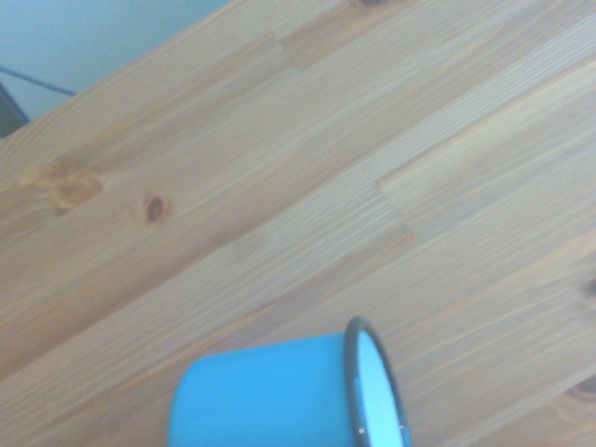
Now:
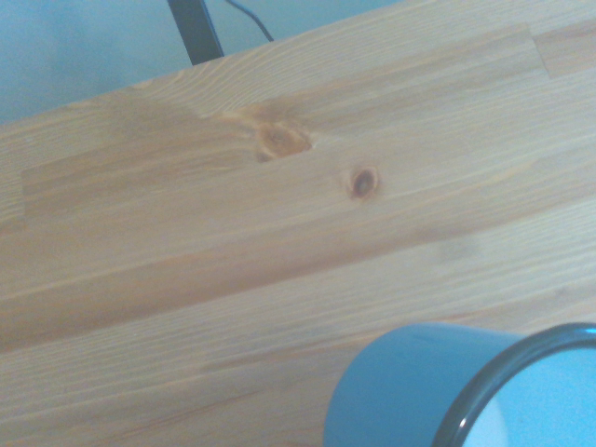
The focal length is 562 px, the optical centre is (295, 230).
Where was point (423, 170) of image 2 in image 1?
[207, 182]
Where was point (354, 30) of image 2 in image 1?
[125, 76]
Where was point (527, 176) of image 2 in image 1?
[297, 161]
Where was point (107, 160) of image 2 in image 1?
out of view
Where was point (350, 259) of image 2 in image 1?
[155, 283]
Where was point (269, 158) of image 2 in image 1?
[67, 210]
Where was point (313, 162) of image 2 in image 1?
[107, 203]
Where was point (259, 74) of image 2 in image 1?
[46, 138]
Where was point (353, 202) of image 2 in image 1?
[149, 228]
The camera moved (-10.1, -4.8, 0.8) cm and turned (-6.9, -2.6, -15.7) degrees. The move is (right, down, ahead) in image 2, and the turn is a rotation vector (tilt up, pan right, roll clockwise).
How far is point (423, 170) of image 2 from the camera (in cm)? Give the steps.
Same point in image 1: (207, 182)
Lens distortion: small
With the camera's turn undone = (207, 182) rotated by (6.9, 2.6, 15.7) degrees = (257, 95)
Shift in x = 257 - 423 = -166 px
Pixels from centre = 257 - 295 = -38 px
Depth = (focal length * move right - pixels from centre * move ahead) / shift = (562 * (-10.1) - (-38) * 0.8) / (-166) = (-5676.2 - (-30.4)) / (-166) = -5645.8 / (-166) = 34.0 cm
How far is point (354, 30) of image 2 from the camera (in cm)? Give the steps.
Same point in image 1: (125, 76)
Lens distortion: small
With the camera's turn undone = (125, 76) rotated by (6.9, 2.6, 15.7) degrees = (204, -36)
Shift in x = 204 - 354 = -150 px
Pixels from centre = 204 - 295 = -91 px
Depth = (focal length * move right - pixels from centre * move ahead) / shift = (562 * (-10.1) - (-91) * 0.8) / (-150) = (-5676.2 - (-72.8)) / (-150) = -5603.4 / (-150) = 37.4 cm
